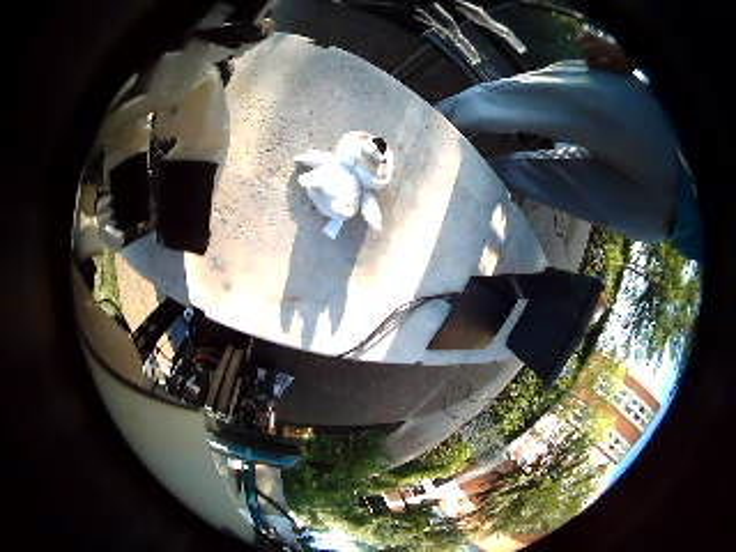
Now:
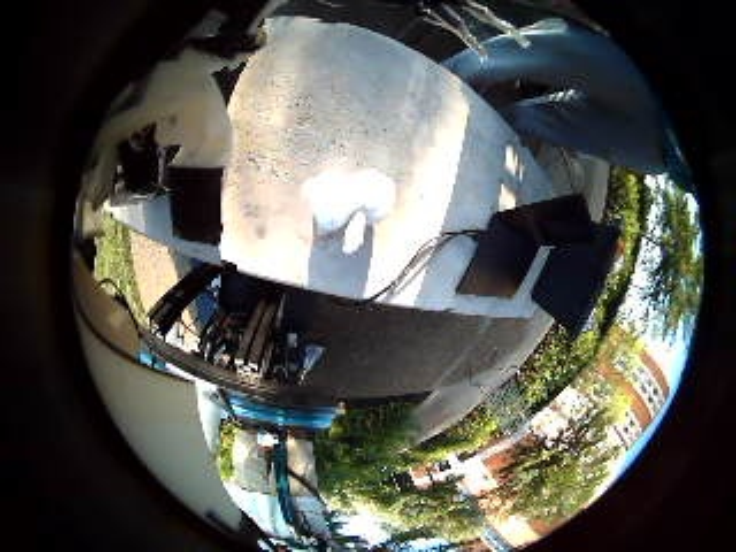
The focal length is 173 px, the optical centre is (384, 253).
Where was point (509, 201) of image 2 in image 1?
[490, 261]
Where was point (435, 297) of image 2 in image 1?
[406, 353]
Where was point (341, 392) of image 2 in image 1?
[310, 420]
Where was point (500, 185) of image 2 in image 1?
[483, 246]
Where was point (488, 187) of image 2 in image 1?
[470, 249]
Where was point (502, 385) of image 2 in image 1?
[478, 415]
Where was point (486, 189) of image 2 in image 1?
[467, 252]
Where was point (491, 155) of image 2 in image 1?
[477, 215]
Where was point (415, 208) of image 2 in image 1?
[389, 273]
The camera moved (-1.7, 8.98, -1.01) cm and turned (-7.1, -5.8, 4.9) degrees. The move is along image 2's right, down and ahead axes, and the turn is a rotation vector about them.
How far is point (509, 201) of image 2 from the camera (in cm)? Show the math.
Match in image 1: (490, 261)
Lens distortion: too large to triangulate
Depth ≈ 42.2 cm
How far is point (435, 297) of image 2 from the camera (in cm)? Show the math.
Match in image 1: (406, 353)
Lens distortion: too large to triangulate
Depth ≈ 47.6 cm
